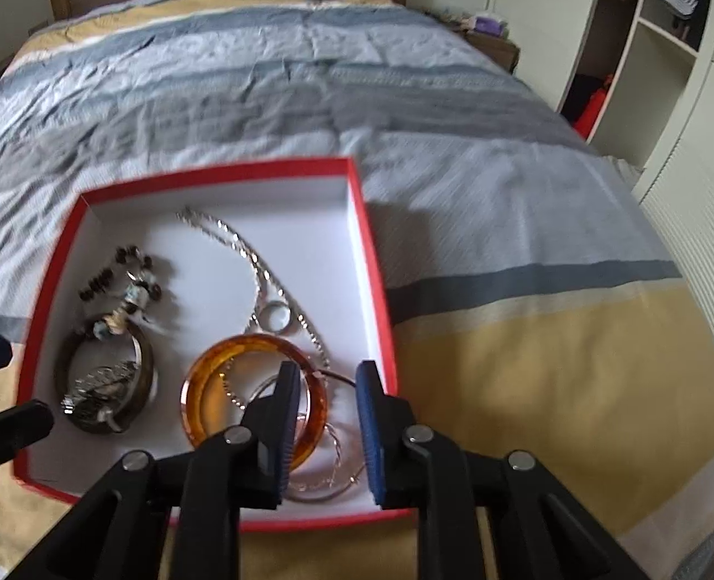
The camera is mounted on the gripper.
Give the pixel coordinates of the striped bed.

(278, 87)

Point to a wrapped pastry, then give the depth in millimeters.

I don't see a wrapped pastry.

